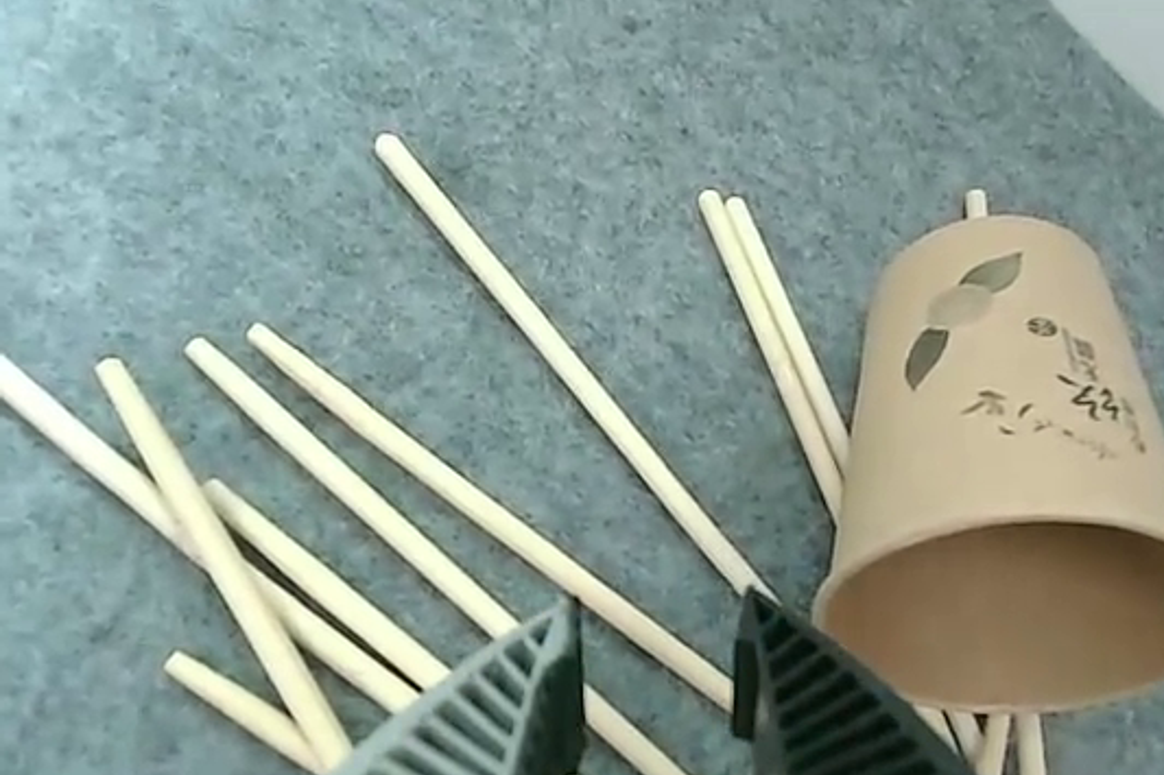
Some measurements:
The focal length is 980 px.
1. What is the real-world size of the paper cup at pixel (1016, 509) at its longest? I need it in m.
0.101 m.
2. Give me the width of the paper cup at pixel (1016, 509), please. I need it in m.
0.062 m.
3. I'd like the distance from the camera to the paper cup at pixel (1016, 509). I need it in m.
0.151 m.
